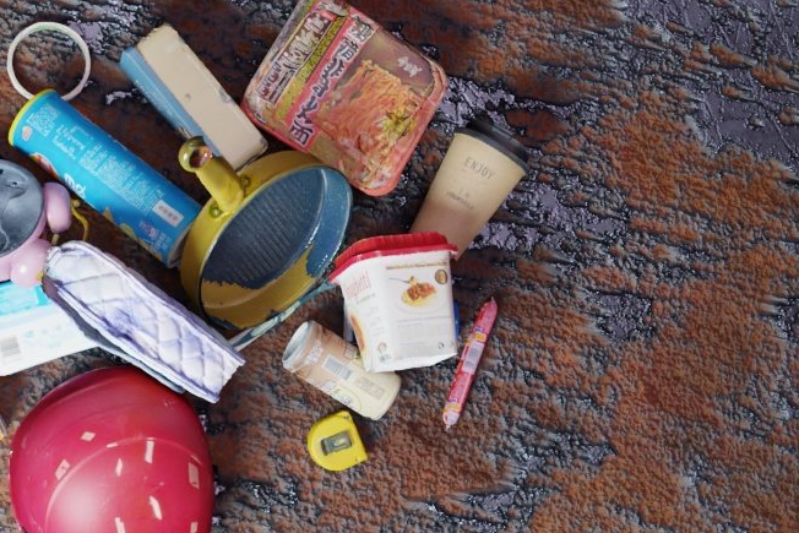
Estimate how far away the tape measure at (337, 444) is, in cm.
118.8
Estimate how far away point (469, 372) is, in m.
1.215
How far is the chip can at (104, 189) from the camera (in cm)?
111.9
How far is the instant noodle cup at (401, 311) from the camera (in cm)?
114.4
